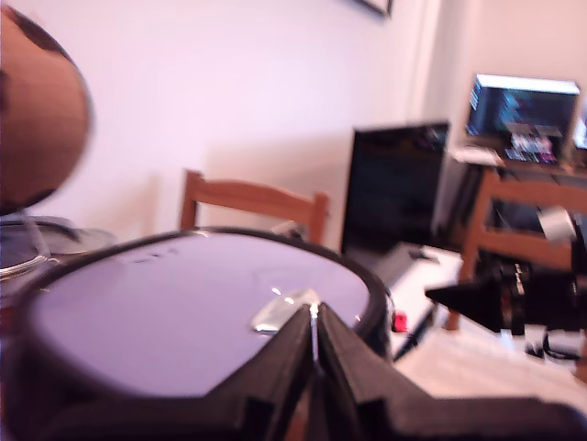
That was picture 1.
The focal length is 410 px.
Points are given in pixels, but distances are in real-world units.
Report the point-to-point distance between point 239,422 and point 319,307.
73 millimeters
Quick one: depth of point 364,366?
90 millimeters
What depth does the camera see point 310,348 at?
114 millimeters
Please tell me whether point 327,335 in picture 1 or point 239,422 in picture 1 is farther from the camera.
point 327,335 in picture 1
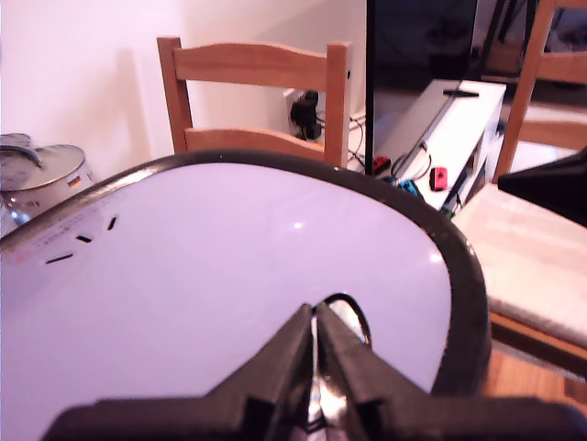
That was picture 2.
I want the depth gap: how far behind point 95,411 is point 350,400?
22 millimeters
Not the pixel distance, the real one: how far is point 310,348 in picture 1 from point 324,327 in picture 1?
8 millimeters
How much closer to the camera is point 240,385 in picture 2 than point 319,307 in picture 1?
43 millimeters
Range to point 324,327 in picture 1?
111 millimeters
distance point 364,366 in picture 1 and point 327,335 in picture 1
19 millimeters
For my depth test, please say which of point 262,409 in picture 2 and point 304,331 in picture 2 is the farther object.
point 304,331 in picture 2
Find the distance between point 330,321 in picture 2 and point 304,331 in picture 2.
10 millimeters
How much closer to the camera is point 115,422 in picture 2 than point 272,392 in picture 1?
26 millimeters
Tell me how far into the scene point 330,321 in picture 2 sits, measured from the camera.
116 millimeters
